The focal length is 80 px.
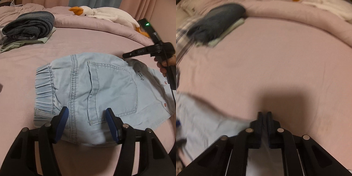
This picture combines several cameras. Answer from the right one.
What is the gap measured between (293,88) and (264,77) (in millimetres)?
58

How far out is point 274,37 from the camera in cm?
18.2

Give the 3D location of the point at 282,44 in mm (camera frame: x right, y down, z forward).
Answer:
(44, -104, 174)

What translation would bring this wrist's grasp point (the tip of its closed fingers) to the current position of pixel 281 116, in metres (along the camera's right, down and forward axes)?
(0.026, 0.004, 0.000)

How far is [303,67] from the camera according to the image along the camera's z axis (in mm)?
150

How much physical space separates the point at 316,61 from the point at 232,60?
0.634ft

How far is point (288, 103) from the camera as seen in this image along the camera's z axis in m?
0.133

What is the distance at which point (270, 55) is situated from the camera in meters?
0.170

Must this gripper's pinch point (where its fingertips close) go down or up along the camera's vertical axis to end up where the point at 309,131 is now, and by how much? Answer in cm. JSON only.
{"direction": "down", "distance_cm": 3.0}

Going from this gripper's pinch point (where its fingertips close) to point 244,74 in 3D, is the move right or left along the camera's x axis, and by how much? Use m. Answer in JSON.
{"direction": "left", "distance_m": 0.042}

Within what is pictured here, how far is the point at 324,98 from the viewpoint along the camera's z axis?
0.125 meters

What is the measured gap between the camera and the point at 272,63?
0.533 ft

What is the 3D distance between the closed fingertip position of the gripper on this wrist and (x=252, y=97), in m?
0.040

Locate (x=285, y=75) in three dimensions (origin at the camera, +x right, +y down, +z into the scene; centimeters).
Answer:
(4.1, -2.3, 15.0)

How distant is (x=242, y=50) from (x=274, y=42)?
3.14 inches

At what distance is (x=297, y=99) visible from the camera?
0.434ft

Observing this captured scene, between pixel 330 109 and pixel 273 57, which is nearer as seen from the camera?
pixel 330 109

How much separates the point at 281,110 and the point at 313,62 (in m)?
0.121

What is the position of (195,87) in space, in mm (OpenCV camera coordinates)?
(-202, -5, 182)

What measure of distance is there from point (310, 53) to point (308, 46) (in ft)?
0.084

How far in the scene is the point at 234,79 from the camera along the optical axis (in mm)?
165

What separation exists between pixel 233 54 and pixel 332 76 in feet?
0.783

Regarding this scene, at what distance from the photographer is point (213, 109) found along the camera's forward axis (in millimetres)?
152

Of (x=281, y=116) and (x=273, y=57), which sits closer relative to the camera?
(x=281, y=116)
